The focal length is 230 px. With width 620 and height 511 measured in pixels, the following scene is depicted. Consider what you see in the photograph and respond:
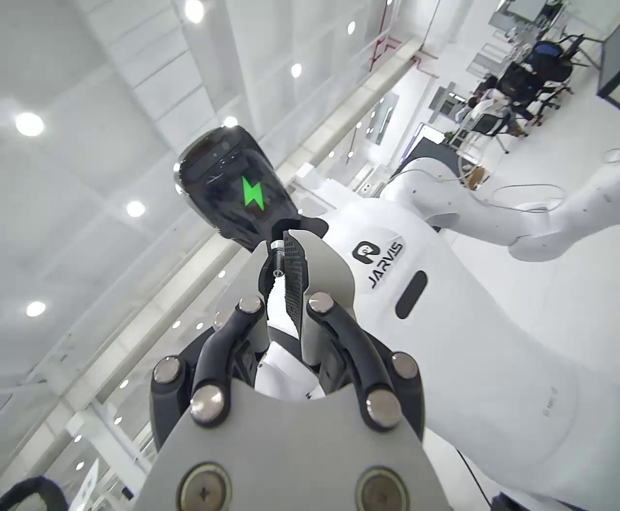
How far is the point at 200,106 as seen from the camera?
3.418 metres

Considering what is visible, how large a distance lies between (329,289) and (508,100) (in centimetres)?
418.0

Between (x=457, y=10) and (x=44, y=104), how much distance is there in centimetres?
726.1

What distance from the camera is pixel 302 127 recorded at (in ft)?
17.399

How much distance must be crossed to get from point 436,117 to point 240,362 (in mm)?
7232

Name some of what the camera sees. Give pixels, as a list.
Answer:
- small threaded bolt (276, 259)

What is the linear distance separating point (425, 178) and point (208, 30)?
3990 millimetres

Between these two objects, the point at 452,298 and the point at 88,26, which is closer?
the point at 452,298

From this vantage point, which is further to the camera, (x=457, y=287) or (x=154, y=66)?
(x=154, y=66)

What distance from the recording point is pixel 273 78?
4009 millimetres

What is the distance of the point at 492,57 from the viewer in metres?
4.127

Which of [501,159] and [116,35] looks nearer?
[116,35]

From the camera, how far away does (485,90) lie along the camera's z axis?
3.079 metres

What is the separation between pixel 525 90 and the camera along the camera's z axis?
8.088 ft

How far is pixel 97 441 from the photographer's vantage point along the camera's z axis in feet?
13.207

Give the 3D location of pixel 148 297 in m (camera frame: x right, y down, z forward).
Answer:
(-3.006, 0.999, 4.700)

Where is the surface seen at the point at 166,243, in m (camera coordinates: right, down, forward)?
(-2.441, -0.084, 4.351)

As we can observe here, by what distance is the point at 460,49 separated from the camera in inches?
181.50
